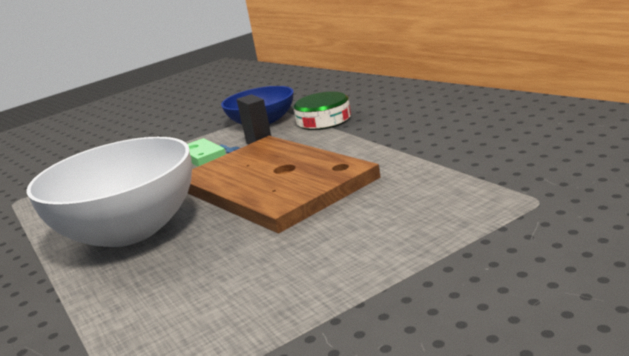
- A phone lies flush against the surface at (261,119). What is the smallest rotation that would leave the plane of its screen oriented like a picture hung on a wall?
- around 0°
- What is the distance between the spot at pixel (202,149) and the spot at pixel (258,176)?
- around 6.7 in
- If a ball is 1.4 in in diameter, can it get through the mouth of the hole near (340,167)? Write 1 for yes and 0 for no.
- 0
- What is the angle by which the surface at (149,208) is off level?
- around 72°
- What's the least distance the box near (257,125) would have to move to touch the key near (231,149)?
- around 0.6 in
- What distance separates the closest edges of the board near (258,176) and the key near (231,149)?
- around 1.3 in
